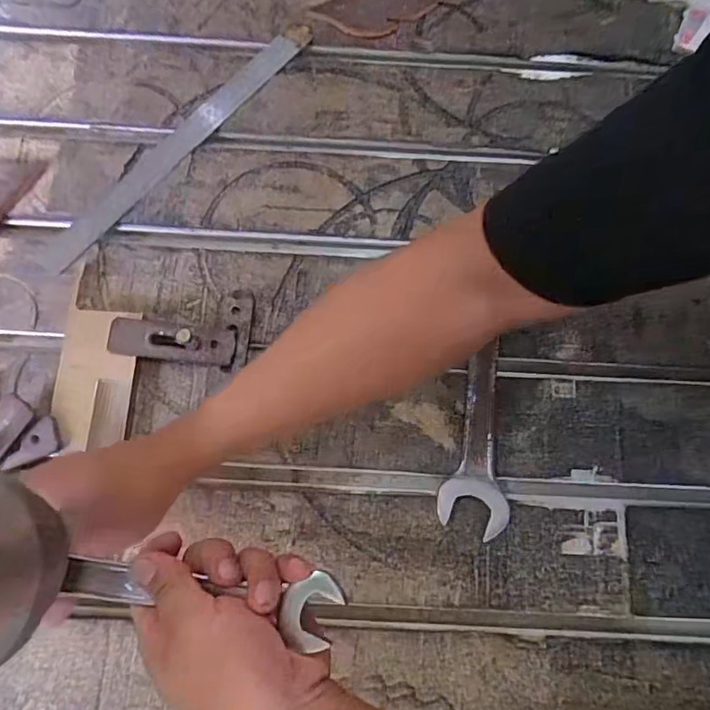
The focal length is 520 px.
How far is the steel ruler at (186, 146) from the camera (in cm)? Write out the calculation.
Endpoints: (43, 271), (303, 27)
Actual size ~ 32.7 cm
Apparent size = sqrt((303 - 43)**2 + (271 - 27)**2) = 357 px
Distance = focal length * actual size / apparent size = 520 * 32.7 / 357 = 47.6 cm
